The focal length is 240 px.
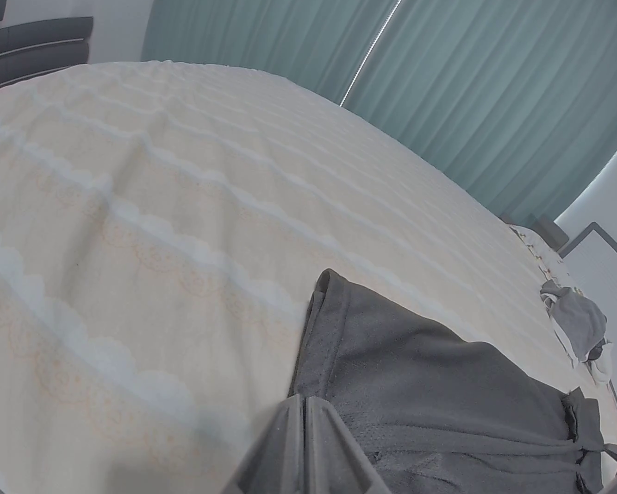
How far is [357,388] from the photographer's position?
111 mm

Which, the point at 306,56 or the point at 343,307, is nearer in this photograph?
the point at 343,307

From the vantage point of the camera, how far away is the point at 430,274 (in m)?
0.253

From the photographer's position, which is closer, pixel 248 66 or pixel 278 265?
pixel 278 265

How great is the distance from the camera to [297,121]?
0.466 meters

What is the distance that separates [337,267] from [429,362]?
0.097 meters

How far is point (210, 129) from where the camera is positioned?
0.271m

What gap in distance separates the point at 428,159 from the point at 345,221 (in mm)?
1501

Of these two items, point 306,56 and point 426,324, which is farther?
point 306,56

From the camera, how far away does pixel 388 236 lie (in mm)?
266

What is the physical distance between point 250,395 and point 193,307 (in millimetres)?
52

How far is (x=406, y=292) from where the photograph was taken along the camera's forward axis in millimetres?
204

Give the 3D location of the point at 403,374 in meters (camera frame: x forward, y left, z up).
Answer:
(0.129, -0.059, -0.077)

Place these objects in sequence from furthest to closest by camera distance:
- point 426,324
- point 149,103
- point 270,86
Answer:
point 270,86 → point 149,103 → point 426,324

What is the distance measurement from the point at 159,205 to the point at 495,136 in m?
1.794

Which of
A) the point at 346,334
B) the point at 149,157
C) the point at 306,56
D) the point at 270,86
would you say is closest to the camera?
the point at 346,334

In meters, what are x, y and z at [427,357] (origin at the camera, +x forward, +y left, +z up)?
(0.144, -0.083, -0.074)

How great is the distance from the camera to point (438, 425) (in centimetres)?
11.1

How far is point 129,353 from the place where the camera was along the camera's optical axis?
0.268 feet

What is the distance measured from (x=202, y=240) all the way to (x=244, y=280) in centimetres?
3.8

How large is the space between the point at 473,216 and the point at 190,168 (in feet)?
2.597

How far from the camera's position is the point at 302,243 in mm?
187

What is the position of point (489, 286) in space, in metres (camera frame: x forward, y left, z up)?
(0.331, -0.292, -0.055)
